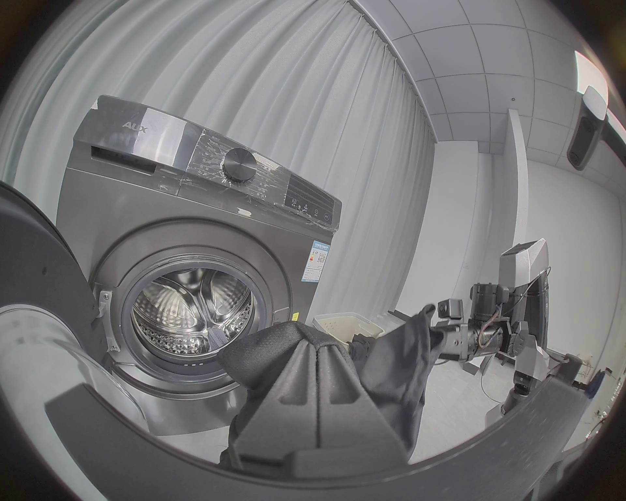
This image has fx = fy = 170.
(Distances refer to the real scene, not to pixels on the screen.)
Between point [399, 153] and point [178, 354], how far is it?
Answer: 7 ft.
hey which is further back, point [214, 242] or point [192, 276]
Answer: Point [192, 276].
Point [178, 354] vs point [399, 153]: is the first one nearer the camera? Return a boolean.
Answer: True
point [357, 264] further than 6 ft from cam
Return a boolean.
Answer: False
